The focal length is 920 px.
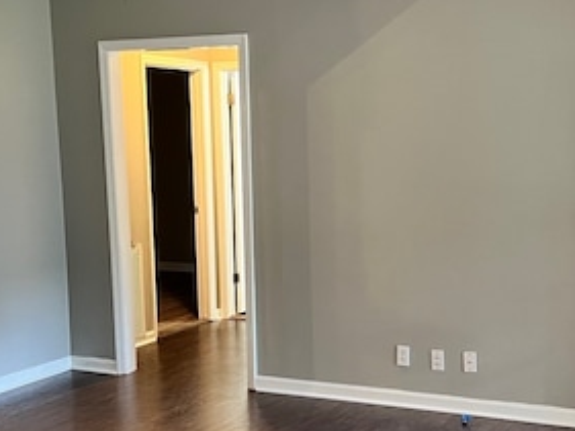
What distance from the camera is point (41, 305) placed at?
5.91m

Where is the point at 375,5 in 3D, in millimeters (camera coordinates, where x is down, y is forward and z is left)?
(-1104, 4943, -466)

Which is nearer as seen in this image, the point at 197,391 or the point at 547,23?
the point at 547,23

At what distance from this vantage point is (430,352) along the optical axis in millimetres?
4950

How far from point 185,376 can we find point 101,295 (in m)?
0.76

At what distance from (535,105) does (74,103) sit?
9.52 ft

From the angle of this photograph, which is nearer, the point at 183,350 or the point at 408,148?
the point at 408,148

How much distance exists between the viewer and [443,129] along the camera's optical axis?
481cm

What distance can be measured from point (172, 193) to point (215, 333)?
2.85m

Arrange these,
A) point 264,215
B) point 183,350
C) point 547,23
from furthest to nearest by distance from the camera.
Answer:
1. point 183,350
2. point 264,215
3. point 547,23

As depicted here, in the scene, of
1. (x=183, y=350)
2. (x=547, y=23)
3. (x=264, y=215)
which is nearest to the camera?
(x=547, y=23)

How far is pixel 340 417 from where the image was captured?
489cm

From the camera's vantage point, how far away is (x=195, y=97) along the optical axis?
7.42 m

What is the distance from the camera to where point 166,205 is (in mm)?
9700

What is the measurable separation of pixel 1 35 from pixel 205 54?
77.6 inches

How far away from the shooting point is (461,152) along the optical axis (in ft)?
15.6

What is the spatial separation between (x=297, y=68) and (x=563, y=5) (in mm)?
1467

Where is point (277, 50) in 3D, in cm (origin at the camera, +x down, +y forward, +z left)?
(-92, 525, 6)

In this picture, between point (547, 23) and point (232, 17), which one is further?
point (232, 17)

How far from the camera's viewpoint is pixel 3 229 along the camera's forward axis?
561cm

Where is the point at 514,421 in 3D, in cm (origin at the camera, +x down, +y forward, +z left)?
(108, 471, -119)

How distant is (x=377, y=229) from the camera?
198 inches

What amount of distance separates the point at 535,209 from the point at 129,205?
2.93 meters
